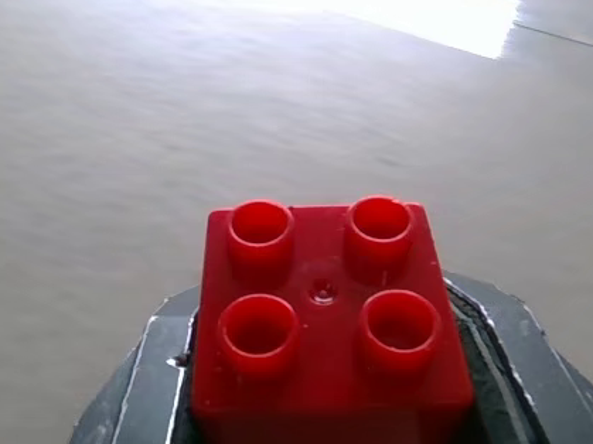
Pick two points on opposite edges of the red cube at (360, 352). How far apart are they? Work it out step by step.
Actual size ~ 3.2 cm
Edges: (193, 358), (460, 349)
Size in pixels = sqrt((460 - 193)**2 + (358 - 349)**2) = 267 px
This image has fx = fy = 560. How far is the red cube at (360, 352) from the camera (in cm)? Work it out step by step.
Depth = focal length * actual size / size in pixels = 560 * 3.2 / 267 = 6.7 cm
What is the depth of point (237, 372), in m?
0.064
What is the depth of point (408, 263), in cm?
7.4
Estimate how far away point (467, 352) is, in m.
0.069
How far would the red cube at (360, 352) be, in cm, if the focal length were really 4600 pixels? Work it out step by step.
Depth = focal length * actual size / size in pixels = 4600 * 3.2 / 267 = 55.1 cm
